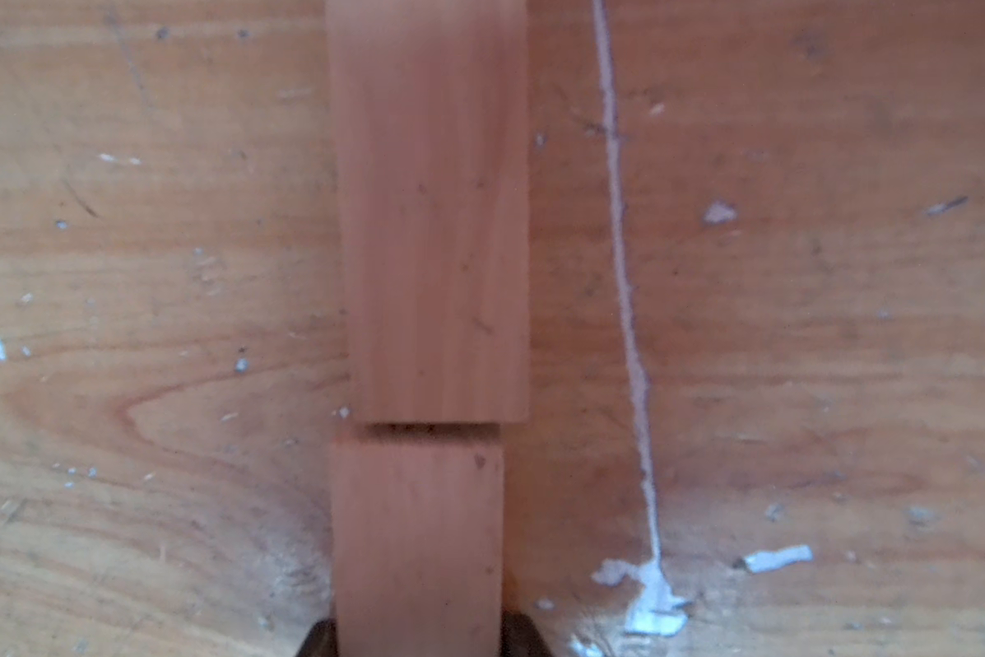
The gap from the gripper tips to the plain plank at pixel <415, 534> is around 27mm.
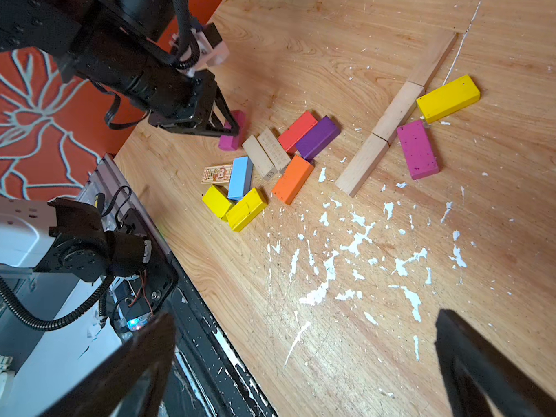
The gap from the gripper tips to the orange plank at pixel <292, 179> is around 278mm.
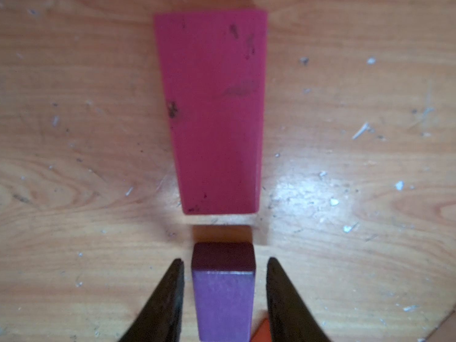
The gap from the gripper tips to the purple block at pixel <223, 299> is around 13mm.
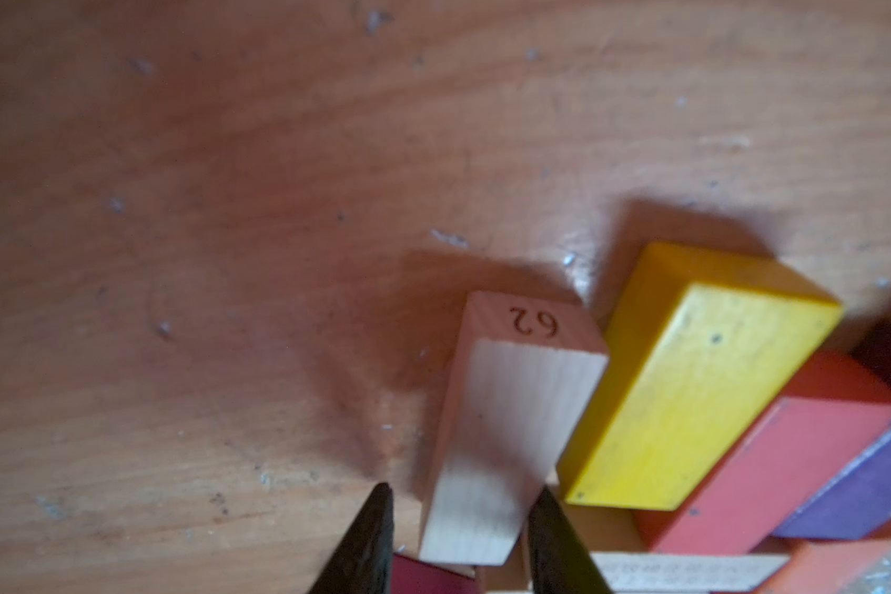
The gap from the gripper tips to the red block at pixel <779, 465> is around 76mm.
